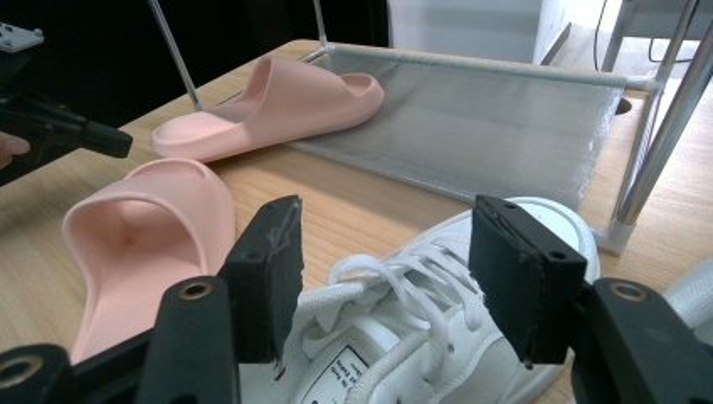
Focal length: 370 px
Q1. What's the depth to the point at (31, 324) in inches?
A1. 10.8

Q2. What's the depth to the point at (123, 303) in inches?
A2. 10.9

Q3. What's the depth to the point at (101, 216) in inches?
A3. 11.1

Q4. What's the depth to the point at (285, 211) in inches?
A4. 3.7

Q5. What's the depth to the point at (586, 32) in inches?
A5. 80.6

